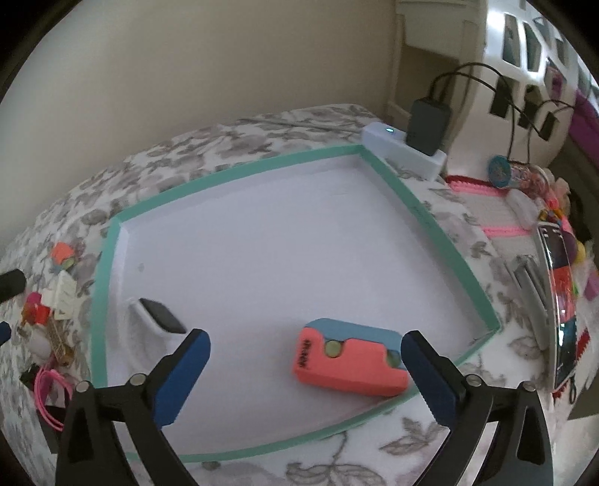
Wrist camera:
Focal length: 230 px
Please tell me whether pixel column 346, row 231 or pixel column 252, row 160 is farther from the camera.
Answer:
pixel column 252, row 160
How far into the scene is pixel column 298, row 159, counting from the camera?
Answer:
22.4cm
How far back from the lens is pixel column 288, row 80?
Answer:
35.0cm
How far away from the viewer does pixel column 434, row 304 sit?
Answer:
15.7cm
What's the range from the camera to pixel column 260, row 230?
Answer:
19.9cm
